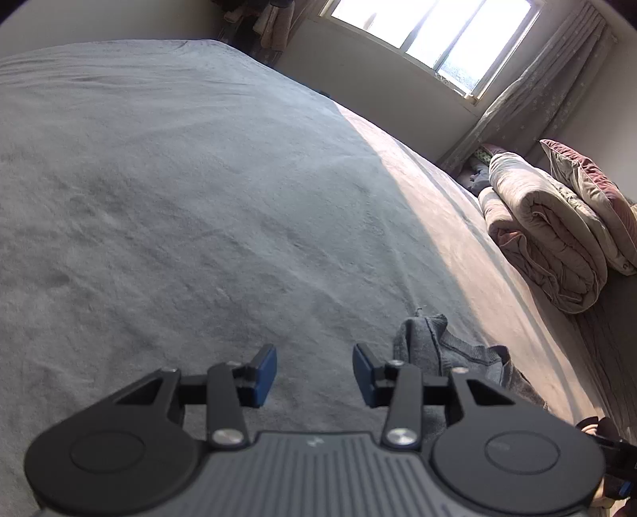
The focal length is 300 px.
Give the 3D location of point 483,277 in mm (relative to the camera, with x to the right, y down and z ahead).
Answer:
(321, -5, 499)

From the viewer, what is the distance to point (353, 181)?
1.562 ft

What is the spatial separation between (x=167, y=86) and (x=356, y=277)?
51.9 centimetres

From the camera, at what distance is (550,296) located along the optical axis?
0.727 metres

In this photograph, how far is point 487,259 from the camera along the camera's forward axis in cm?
59.6

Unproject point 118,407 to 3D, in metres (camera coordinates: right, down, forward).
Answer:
(-0.051, 0.034, 0.060)

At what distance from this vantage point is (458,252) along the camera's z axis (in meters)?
0.518

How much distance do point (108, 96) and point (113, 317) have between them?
41.0 cm

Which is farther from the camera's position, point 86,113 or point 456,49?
point 456,49

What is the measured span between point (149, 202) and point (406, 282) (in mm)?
279

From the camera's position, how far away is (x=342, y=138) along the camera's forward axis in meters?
0.672

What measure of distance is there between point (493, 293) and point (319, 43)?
2206 millimetres

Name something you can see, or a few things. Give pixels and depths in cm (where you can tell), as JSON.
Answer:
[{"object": "window", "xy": [430, 32]}, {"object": "grey bed sheet", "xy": [179, 199], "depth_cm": 24.2}]

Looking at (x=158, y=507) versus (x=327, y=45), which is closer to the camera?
(x=158, y=507)

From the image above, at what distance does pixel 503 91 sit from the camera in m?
1.504

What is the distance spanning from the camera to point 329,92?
193.3 centimetres

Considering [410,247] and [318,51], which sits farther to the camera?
[318,51]

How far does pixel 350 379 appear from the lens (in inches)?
8.02
